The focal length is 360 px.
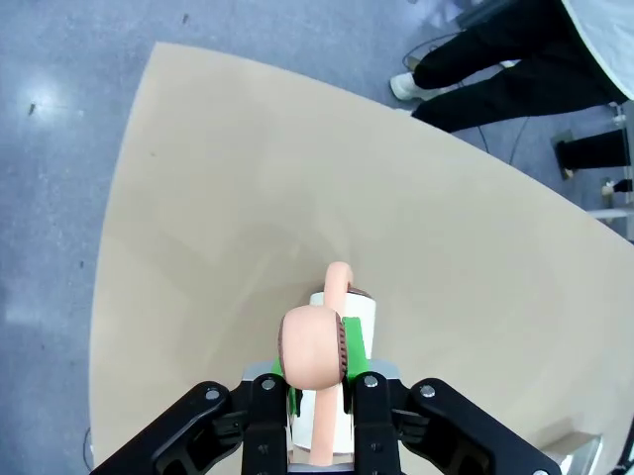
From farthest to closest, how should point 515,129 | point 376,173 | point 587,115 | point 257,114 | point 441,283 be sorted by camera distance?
point 587,115 > point 515,129 > point 441,283 > point 376,173 > point 257,114

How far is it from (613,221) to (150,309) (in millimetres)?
3318

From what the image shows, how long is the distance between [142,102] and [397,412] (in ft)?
0.764

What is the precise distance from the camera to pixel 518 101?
0.779 metres

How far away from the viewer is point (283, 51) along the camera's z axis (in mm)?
1156

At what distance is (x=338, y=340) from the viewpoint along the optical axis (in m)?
0.119

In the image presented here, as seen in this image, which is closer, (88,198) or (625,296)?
(625,296)

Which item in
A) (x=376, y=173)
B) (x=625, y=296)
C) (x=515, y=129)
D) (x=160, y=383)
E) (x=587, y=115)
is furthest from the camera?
(x=587, y=115)

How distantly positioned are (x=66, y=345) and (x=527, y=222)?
1.176 meters

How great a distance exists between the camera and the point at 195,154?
22.6cm

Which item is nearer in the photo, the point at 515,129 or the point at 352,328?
the point at 352,328

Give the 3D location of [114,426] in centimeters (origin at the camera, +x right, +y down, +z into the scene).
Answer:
(-13.8, 12.5, 19.7)

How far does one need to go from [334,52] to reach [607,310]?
1.213 m

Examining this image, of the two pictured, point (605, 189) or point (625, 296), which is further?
point (605, 189)

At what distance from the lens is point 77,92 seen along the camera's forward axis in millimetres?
890

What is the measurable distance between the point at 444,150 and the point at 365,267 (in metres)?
0.138

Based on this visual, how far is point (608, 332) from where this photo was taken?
1.594 feet

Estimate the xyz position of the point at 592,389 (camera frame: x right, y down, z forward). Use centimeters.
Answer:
(49.2, 26.0, 46.4)

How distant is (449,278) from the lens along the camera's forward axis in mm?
310

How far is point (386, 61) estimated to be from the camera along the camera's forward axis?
4.355 ft

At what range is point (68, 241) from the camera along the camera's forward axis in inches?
35.21

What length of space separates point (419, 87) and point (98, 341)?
52.69 inches

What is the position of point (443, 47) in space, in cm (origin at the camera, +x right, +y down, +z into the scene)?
(42.3, -65.0, 101.9)
